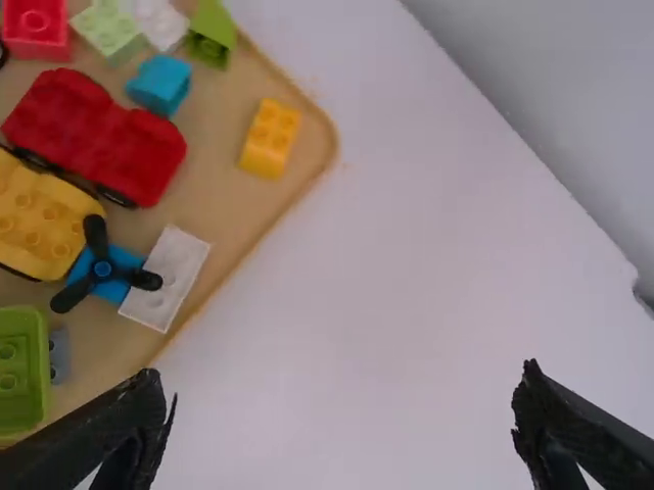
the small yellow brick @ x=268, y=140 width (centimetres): 3.3
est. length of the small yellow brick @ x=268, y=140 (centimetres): 5.7
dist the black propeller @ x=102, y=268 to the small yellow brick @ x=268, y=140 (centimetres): 13.9
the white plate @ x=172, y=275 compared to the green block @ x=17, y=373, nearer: green block
